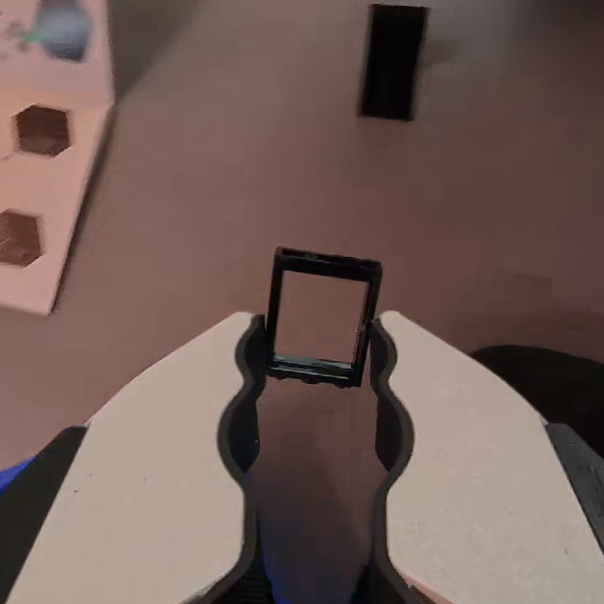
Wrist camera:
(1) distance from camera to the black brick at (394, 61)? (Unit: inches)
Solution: 10.9 inches
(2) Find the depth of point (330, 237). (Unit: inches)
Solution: 10.8 inches
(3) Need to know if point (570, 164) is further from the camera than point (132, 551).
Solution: yes
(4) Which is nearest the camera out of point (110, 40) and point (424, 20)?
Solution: point (424, 20)
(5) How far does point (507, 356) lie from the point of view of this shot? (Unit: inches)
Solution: 9.5 inches
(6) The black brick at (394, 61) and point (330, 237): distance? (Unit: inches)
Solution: 3.2 inches
